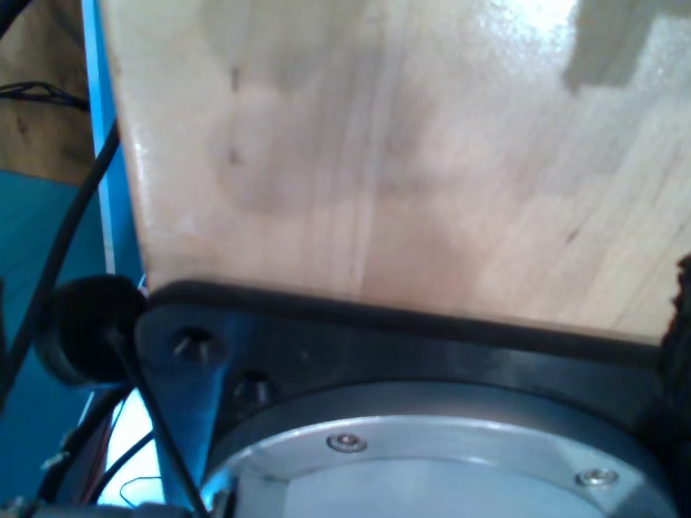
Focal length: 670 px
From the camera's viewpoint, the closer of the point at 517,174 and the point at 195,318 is the point at 517,174.
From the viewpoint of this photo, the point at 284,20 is 4 inches away.
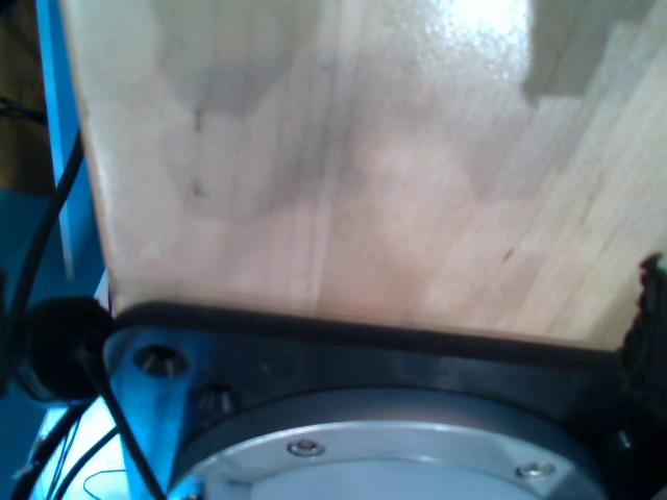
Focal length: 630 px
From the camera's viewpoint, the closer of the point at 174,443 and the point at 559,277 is the point at 559,277.
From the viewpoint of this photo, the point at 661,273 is 5 inches away.
